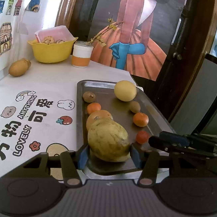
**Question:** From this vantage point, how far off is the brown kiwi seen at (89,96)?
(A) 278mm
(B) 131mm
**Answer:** A

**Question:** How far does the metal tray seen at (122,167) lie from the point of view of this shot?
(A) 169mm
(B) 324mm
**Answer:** A

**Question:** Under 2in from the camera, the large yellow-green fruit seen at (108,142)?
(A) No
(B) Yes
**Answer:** A

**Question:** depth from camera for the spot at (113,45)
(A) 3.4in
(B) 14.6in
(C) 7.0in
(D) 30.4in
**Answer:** D

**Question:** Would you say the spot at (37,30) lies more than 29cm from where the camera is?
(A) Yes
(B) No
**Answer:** A

